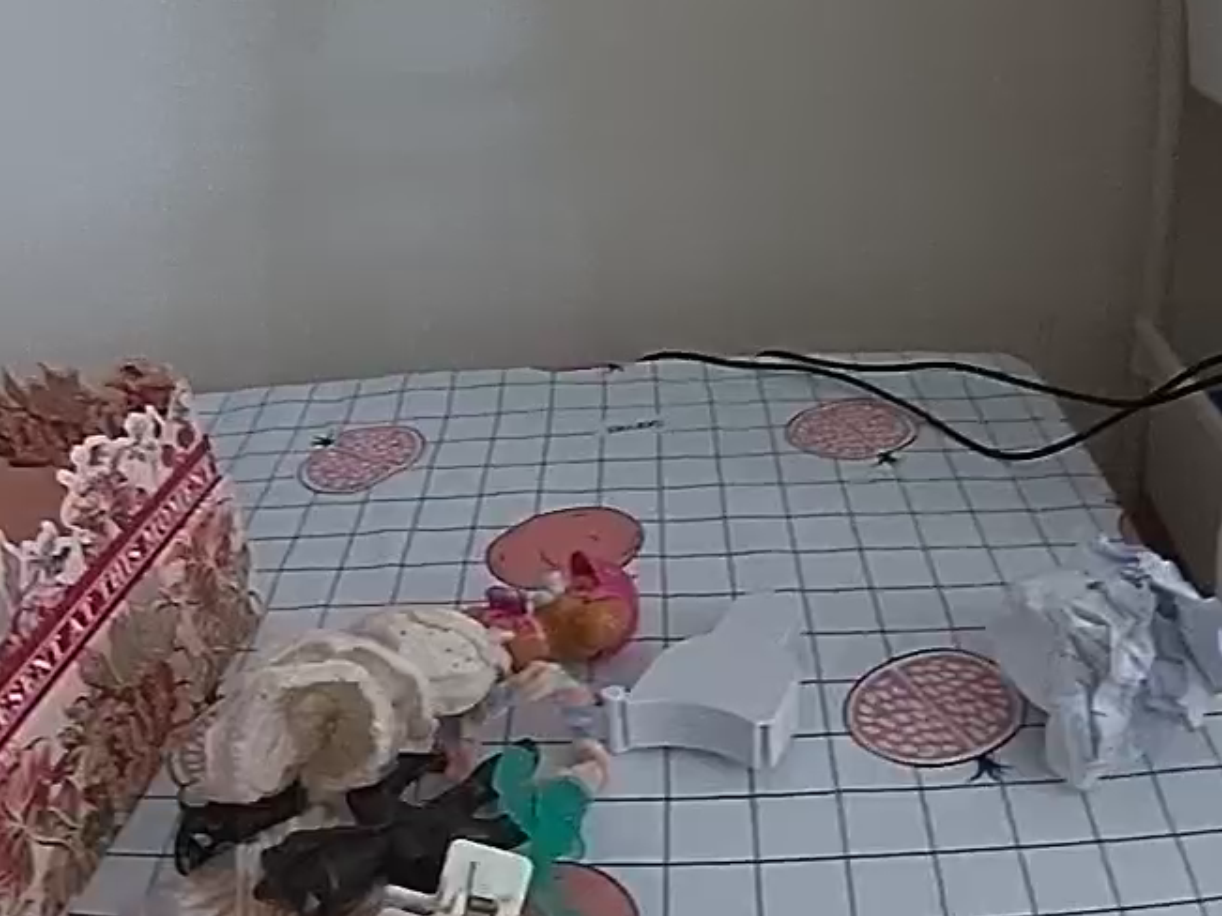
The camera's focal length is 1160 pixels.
> If the white clip tows the crumpled paper ball behind it, which way is the pair heading in the image, right or left?
left
> For an arm entering from the left edge of the camera's view, which of the crumpled paper ball or the white clip is first in line?
the white clip
> If the photo were read like a map with north at the top, which of the crumpled paper ball or the white clip would be further south?
the white clip
